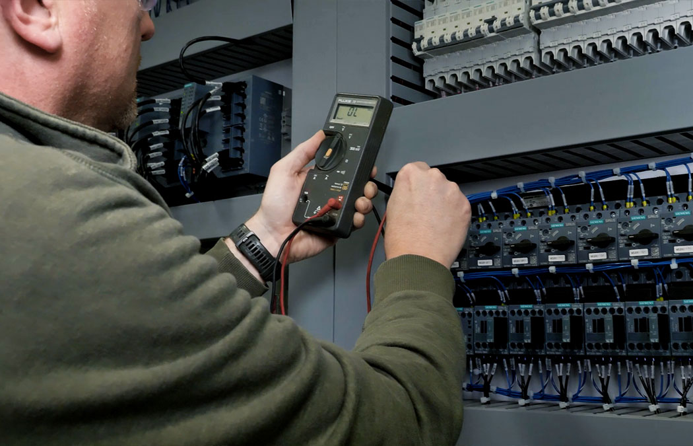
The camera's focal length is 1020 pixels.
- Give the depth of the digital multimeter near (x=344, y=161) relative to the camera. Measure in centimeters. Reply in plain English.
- The distance between the lens and the digital multimeter near (x=344, y=161) is 133 cm.
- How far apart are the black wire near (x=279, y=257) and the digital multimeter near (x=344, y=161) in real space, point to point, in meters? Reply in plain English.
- The estimated distance from the digital multimeter near (x=344, y=161) to the black wire near (x=279, y=257) is 0.15 m.
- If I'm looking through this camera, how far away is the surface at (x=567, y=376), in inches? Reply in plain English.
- The range from the camera to the surface at (x=567, y=376) is 53 in.
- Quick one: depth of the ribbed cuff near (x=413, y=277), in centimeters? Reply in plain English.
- The ribbed cuff near (x=413, y=277) has a depth from the camera of 108 cm.
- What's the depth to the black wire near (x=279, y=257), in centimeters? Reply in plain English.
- Along the camera's viewing axis, the black wire near (x=279, y=257) is 135 cm out.
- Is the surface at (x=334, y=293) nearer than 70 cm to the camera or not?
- No
